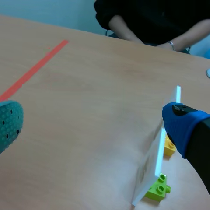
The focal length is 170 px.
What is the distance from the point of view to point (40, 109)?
340 millimetres

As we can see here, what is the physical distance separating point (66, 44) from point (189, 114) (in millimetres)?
498

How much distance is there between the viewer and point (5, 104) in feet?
0.31

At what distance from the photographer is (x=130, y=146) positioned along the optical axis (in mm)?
296

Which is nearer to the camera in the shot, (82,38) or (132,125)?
(132,125)

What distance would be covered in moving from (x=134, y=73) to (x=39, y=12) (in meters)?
0.81

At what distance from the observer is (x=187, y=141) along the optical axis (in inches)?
3.57

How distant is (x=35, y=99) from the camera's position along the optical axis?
35.6 centimetres

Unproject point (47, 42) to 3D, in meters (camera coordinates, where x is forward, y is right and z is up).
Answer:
(0.521, -0.176, 0.191)

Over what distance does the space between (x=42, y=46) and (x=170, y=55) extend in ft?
1.27

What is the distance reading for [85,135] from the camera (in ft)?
1.00

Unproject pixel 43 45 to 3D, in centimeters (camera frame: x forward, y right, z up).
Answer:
(50.5, -18.2, 17.5)

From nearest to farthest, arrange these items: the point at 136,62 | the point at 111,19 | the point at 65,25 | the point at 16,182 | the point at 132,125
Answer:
the point at 16,182 < the point at 132,125 < the point at 136,62 < the point at 111,19 < the point at 65,25

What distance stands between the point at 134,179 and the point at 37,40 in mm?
479

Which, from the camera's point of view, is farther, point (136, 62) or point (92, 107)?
point (136, 62)

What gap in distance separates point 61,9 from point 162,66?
77.3cm

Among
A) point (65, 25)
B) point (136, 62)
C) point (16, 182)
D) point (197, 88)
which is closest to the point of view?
point (16, 182)

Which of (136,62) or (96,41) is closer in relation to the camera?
(136,62)

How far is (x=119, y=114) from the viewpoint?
13.55 inches

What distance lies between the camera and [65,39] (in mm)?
543

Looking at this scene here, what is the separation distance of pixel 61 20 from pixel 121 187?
1.02 meters

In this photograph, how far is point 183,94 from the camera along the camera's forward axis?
0.40 meters

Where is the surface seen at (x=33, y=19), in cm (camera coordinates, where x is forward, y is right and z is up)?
(97.4, -40.8, 48.9)
